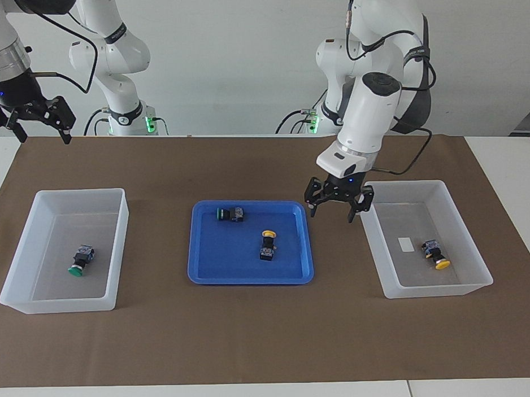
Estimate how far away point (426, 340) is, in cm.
84.6
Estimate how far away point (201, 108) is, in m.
1.938
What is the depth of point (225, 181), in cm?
112.8
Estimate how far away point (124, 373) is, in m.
0.787
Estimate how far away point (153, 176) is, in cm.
113.2
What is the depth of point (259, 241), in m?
0.992
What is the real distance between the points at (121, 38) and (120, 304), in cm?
78.1
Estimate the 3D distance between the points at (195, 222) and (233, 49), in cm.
102.6
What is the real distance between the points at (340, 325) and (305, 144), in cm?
63.8
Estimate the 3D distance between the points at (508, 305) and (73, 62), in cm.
143.2
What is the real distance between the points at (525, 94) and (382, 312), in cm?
185.4
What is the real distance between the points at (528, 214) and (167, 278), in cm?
111.8
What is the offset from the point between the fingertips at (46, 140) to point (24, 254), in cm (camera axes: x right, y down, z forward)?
-14.1, 25.8, 15.9
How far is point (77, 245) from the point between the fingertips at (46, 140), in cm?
35.8
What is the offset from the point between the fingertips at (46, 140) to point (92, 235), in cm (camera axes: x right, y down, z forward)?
-2.1, 22.2, 28.1
